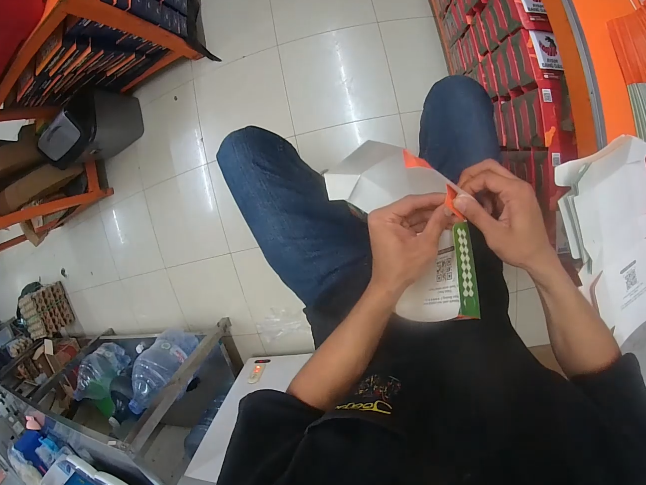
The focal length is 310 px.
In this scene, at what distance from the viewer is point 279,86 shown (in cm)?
108.6

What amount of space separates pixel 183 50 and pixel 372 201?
44.42 inches

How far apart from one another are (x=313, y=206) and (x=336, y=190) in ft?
0.300

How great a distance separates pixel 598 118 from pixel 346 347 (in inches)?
18.26

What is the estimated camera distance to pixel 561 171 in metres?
0.295

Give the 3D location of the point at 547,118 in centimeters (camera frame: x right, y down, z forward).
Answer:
(38.3, -22.8, 39.7)

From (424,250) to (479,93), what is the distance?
0.348 m

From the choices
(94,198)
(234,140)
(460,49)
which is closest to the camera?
(234,140)

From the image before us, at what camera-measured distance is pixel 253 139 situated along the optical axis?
20.10 inches

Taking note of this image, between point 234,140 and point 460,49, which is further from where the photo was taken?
point 460,49

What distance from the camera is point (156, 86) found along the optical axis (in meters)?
1.123

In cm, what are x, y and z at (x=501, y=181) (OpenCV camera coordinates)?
(17.7, -6.4, 26.7)

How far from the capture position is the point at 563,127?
0.386 m

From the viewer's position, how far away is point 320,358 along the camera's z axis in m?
0.355

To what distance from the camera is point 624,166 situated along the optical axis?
255 millimetres

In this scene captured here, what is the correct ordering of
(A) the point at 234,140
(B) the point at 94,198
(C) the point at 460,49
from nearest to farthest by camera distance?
(A) the point at 234,140 → (C) the point at 460,49 → (B) the point at 94,198

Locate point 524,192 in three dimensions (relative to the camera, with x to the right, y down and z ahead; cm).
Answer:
(19.2, -5.2, 24.5)

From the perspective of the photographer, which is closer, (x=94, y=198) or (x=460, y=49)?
(x=460, y=49)

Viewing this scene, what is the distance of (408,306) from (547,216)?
348 millimetres

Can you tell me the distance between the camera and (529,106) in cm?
43.8

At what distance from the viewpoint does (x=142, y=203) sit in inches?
52.40

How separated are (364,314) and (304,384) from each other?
0.395 ft
